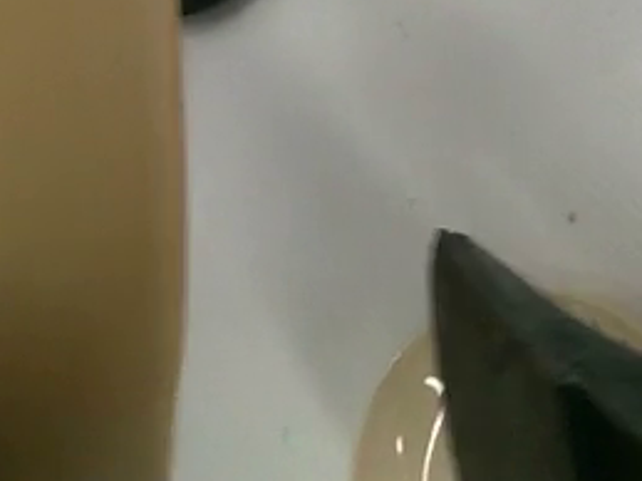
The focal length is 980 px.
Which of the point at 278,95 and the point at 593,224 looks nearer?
the point at 593,224

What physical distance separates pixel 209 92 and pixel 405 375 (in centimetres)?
21.2

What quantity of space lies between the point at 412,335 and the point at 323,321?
50mm

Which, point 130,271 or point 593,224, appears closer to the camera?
point 130,271

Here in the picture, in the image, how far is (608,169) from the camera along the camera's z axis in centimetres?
37.8

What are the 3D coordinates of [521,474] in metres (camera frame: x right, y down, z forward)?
(0.018, 0.021, 0.093)

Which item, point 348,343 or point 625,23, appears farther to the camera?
point 348,343

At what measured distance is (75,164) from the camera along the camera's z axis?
0.089 m

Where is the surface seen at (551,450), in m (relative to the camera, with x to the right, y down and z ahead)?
(0.019, 0.017, 0.084)

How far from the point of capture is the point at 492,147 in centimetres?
41.4

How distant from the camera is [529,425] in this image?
9.1cm

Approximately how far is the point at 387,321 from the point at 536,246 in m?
0.075

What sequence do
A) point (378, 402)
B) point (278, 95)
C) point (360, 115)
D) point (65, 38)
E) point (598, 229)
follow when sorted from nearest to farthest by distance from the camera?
point (65, 38)
point (598, 229)
point (378, 402)
point (360, 115)
point (278, 95)

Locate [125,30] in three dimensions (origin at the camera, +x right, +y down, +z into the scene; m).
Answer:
(-0.019, -0.020, 0.092)

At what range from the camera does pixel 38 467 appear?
96 millimetres

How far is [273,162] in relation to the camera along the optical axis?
0.497m

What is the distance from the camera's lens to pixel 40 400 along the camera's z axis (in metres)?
0.093

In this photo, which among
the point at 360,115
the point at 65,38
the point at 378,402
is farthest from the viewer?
the point at 360,115

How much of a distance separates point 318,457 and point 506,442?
351 mm

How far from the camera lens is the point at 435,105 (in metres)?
0.438

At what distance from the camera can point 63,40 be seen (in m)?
0.087

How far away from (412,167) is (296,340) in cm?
9.8
